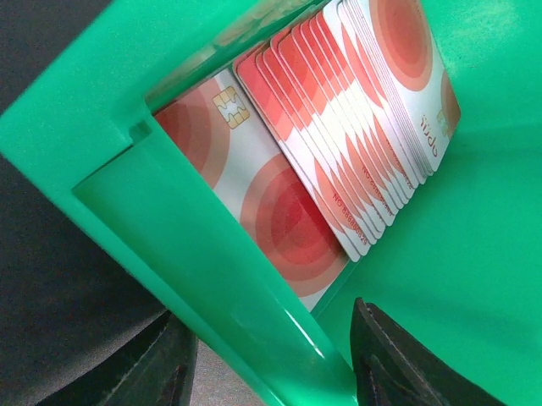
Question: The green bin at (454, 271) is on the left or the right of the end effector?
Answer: right

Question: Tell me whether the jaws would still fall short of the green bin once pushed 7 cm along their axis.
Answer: no

